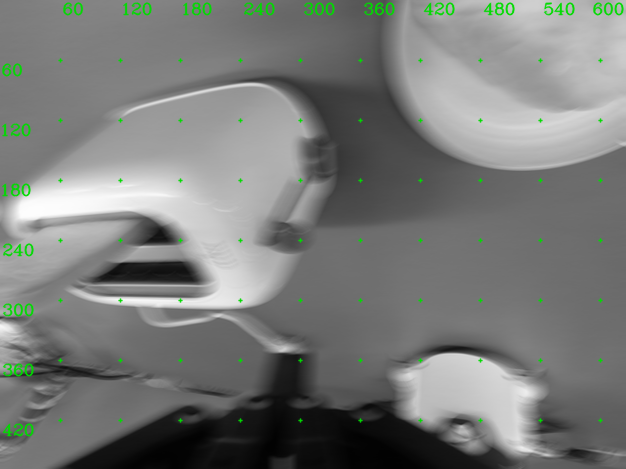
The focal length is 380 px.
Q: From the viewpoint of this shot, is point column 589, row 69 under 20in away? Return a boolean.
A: true
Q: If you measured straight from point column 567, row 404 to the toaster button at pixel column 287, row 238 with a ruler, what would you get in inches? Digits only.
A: 21.1
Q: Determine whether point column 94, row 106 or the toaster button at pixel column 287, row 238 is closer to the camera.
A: toaster button at pixel column 287, row 238
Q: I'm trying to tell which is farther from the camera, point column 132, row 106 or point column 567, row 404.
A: point column 567, row 404
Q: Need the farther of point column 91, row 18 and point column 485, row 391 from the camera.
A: point column 485, row 391
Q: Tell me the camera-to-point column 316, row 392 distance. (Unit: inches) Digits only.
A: 28.0
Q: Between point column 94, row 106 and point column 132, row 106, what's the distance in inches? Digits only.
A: 2.0
